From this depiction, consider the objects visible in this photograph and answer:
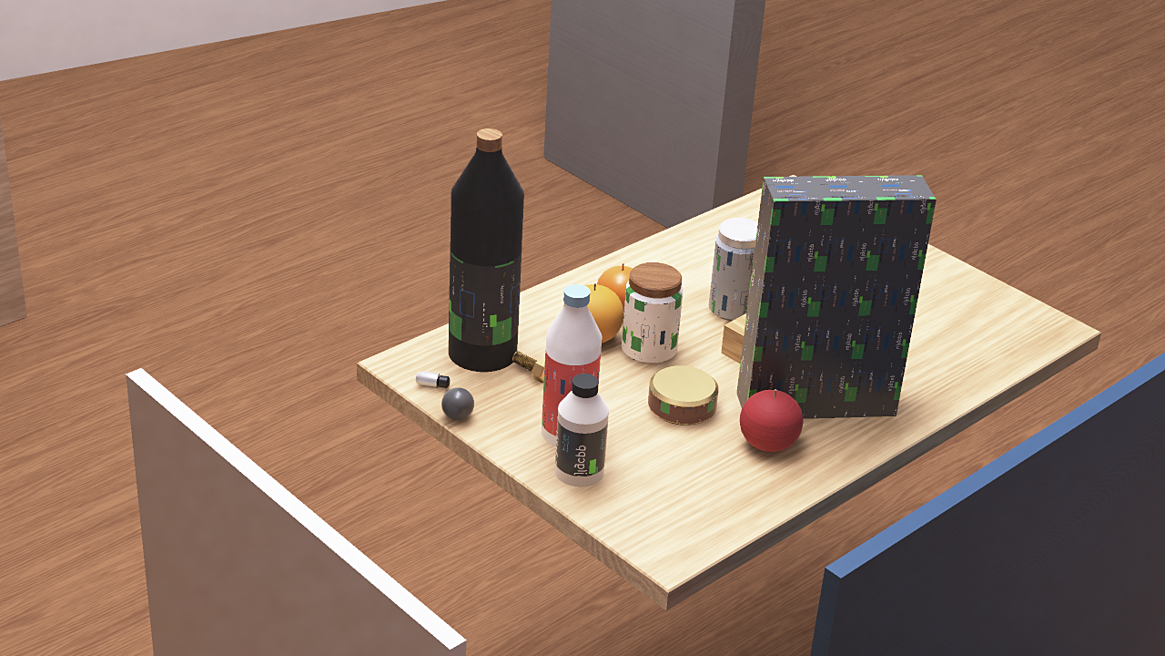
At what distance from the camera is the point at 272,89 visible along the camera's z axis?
14.479ft

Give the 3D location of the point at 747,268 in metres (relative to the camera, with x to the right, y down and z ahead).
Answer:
(0.215, -0.078, 2.360)

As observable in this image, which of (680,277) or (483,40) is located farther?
(483,40)

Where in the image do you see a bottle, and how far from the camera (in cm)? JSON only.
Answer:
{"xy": [582, 434], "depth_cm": 205.2}

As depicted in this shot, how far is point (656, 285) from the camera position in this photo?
2.255m

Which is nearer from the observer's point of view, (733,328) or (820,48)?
(733,328)

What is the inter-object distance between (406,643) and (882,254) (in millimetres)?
740

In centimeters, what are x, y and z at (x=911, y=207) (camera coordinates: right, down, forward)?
(37.8, -13.8, 208.0)

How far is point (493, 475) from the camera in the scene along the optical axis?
213.1cm

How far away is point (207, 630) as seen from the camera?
211.7 centimetres

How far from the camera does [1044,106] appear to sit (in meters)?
4.580

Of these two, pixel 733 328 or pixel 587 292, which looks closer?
pixel 587 292

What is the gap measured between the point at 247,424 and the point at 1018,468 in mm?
1741

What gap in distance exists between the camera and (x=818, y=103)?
4.520m

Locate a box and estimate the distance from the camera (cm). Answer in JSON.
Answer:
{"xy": [835, 291], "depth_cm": 213.1}

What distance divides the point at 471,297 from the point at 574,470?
275 millimetres

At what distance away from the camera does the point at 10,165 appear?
402.4cm

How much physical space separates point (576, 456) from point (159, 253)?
6.272 ft

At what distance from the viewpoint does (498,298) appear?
222.2cm
